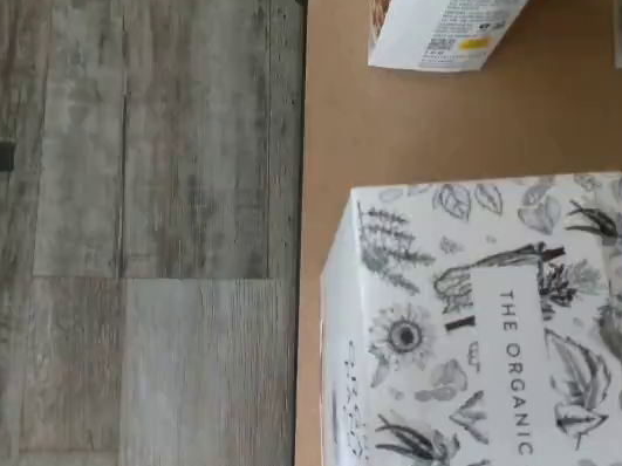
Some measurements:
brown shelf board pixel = [430, 125]
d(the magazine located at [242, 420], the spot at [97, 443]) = no magazine in this image
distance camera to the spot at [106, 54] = 44 cm
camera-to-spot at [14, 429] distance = 39 cm
